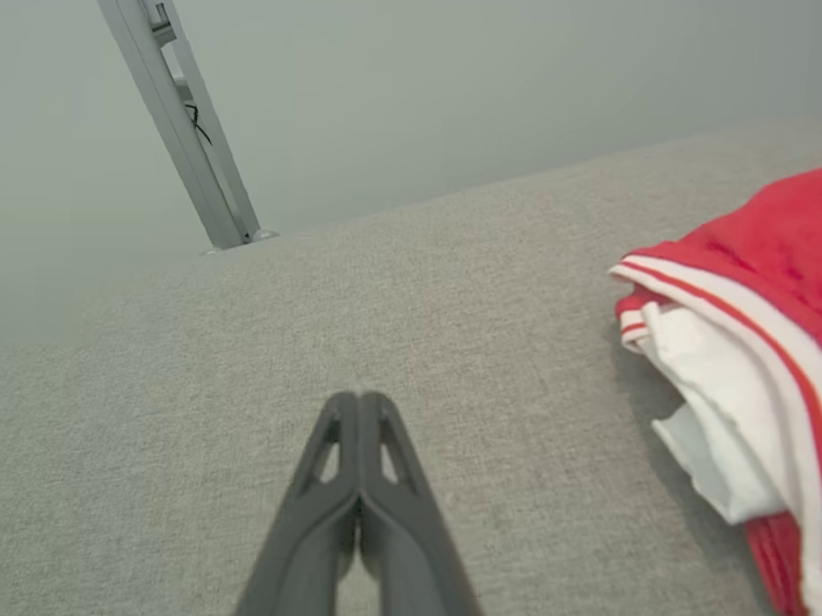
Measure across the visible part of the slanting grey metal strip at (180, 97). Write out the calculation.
Actual size ≈ 6.9 cm
Edges: (148, 112), (205, 87)
Size in the image = √((205 − 148)² + (112 − 87)²) = 62 px
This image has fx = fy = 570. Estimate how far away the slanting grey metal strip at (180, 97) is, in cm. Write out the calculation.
Distance from the camera = focal length × actual size / size in the image = 570 × 6.9 / 62 = 63.4 cm
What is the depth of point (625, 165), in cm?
36.4
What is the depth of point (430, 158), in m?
0.658
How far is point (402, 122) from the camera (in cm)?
63.4
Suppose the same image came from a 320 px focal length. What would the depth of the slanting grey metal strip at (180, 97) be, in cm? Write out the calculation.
Distance from the camera = focal length × actual size / size in the image = 320 × 6.9 / 62 = 35.6 cm
